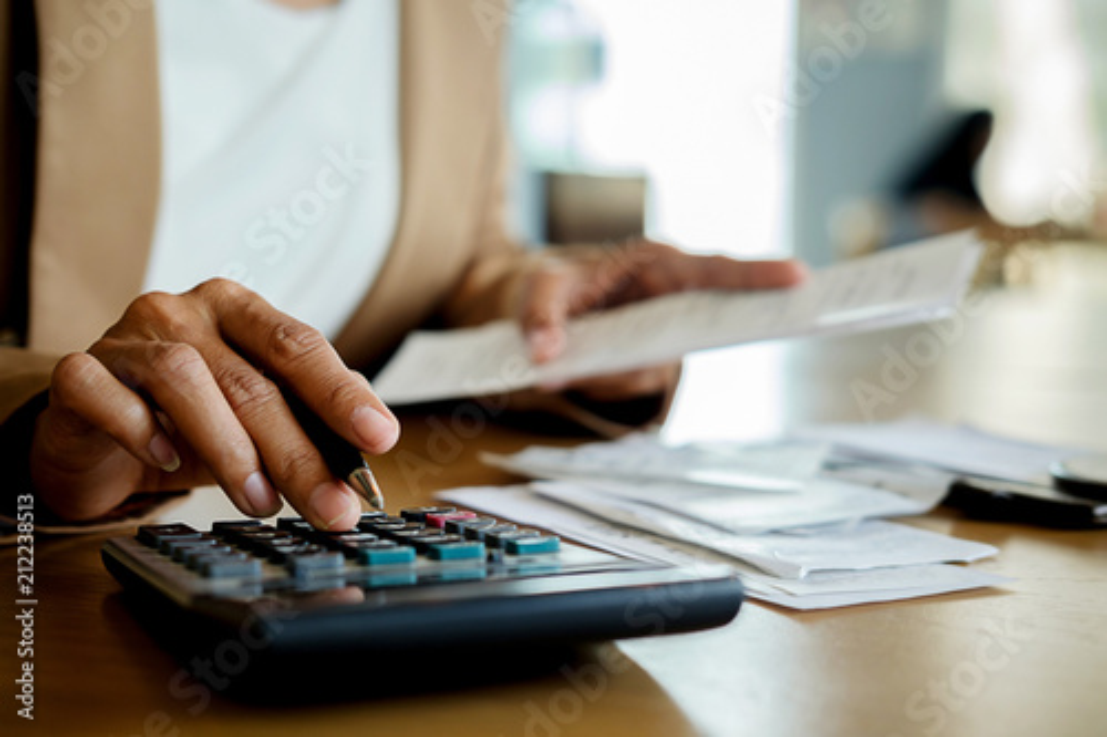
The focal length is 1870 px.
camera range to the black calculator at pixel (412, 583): 46.1 centimeters.
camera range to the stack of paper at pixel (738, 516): 61.1 centimeters.
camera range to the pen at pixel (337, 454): 52.7 centimeters.
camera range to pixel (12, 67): 77.0 centimeters.
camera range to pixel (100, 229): 78.7 centimeters.
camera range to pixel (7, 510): 59.9 centimeters.
